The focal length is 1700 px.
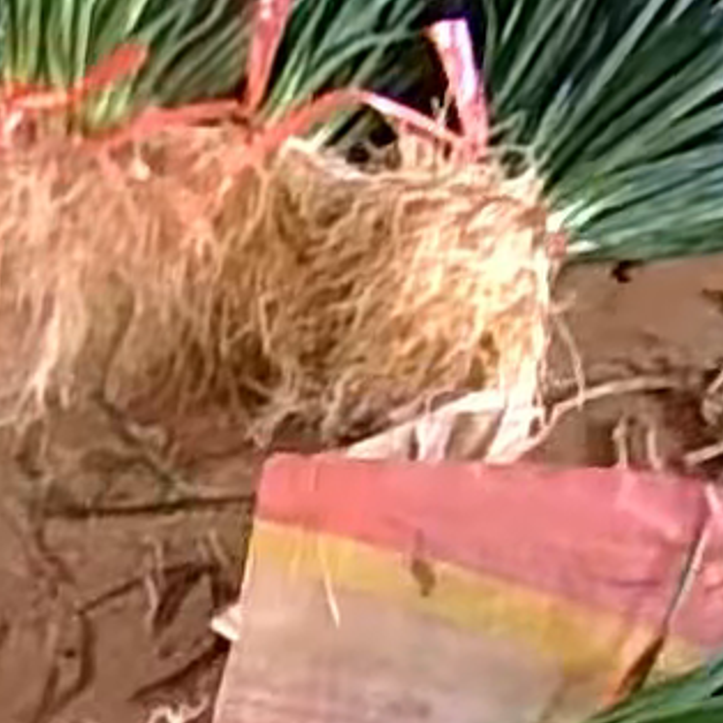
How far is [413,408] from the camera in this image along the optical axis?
953 millimetres

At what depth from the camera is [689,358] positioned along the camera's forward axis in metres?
1.08

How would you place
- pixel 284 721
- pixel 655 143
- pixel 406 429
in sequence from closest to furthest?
pixel 284 721, pixel 406 429, pixel 655 143

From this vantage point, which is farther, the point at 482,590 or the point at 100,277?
the point at 100,277

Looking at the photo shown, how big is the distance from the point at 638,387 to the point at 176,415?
0.952 ft

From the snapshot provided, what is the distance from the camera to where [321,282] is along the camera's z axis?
961 millimetres

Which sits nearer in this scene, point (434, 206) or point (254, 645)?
point (254, 645)

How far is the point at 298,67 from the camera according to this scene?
1.16 metres

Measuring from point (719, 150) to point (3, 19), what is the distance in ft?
1.55

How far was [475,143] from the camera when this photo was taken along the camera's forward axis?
1.04 metres

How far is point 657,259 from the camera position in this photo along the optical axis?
3.766 ft

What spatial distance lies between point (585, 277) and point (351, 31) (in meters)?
0.23

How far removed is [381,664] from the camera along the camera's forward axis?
2.686 ft

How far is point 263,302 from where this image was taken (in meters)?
0.97

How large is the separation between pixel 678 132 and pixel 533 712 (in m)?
0.47

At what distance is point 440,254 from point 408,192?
0.04 metres

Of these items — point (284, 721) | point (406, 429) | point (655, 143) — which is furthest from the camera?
point (655, 143)

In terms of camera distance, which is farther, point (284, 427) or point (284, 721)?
point (284, 427)

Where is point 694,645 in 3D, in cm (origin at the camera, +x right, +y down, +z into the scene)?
(16.5, 14.2, 83.8)

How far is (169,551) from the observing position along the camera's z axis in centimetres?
91.6

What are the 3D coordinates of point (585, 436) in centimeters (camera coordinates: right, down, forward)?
(13.4, 4.5, 101.1)

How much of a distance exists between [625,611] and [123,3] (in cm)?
48.4

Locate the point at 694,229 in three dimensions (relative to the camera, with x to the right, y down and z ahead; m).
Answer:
(0.229, -0.091, 1.159)
